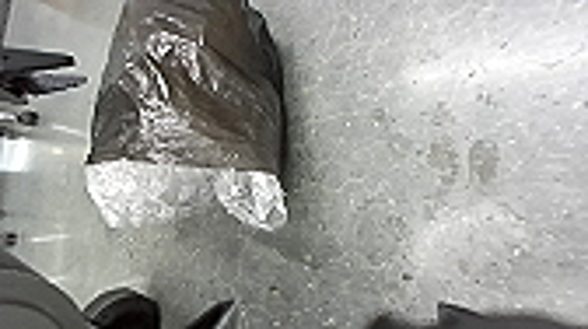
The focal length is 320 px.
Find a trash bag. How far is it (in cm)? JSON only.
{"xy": [183, 155], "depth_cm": 34.9}
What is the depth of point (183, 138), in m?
0.35
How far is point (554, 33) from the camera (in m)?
0.31
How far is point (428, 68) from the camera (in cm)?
37.8
